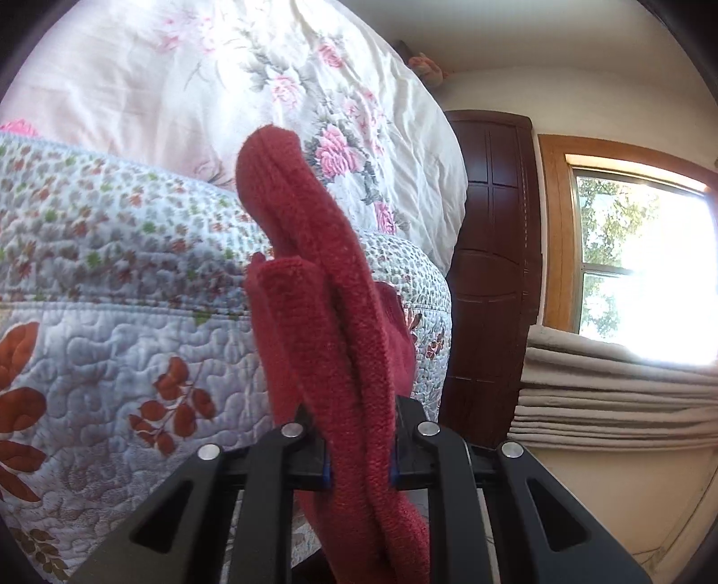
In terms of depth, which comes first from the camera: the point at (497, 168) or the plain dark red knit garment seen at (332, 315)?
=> Should be the plain dark red knit garment seen at (332, 315).
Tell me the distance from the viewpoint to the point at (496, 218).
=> Around 107.6 centimetres.
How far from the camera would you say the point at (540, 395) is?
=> The point at (540, 395) sits about 93.6 centimetres away.
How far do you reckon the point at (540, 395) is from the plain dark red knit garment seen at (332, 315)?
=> 120.4 centimetres
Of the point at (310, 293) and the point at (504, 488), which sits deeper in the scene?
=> The more distant is the point at (310, 293).
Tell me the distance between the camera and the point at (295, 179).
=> It's about 9.1 centimetres away.
